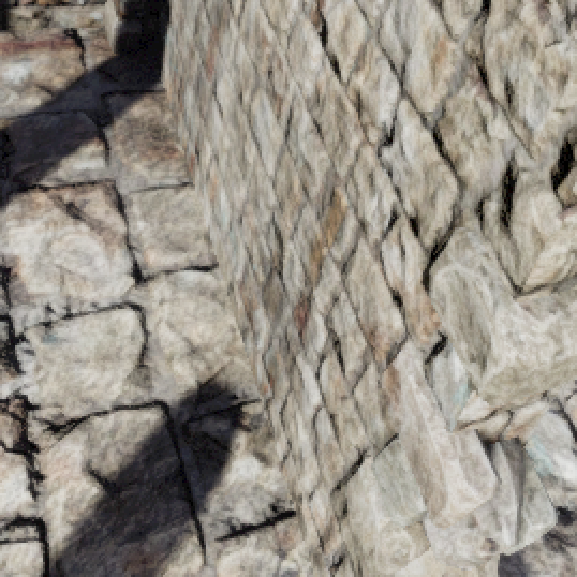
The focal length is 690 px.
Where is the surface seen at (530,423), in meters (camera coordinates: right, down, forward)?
(1.19, 0.64, 3.37)

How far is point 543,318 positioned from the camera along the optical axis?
96.0 inches

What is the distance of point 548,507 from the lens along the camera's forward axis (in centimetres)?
346

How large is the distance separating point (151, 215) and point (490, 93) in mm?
4229

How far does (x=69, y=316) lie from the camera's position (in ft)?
18.3

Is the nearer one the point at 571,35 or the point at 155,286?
the point at 571,35

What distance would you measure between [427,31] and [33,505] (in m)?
3.82

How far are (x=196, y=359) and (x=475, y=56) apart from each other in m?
3.75

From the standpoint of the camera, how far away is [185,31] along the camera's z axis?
19.1 ft

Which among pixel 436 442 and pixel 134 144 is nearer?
pixel 436 442

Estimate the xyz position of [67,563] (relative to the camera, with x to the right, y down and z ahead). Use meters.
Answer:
(-1.20, 1.51, 4.82)

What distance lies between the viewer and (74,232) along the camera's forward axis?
5924 millimetres

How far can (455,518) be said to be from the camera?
3.09 meters

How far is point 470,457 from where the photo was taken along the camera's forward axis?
304cm

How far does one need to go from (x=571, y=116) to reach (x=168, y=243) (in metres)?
4.45

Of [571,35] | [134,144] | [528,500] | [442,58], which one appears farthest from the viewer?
[134,144]

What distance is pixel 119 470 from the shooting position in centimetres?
513

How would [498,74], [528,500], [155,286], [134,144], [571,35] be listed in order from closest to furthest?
[571,35] → [498,74] → [528,500] → [155,286] → [134,144]

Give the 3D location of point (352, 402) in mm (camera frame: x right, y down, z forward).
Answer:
(382, 588, 3974)

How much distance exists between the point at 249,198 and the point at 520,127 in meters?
2.98

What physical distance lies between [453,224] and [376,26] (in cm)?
100

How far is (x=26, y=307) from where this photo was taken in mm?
5545

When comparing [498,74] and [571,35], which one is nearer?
[571,35]
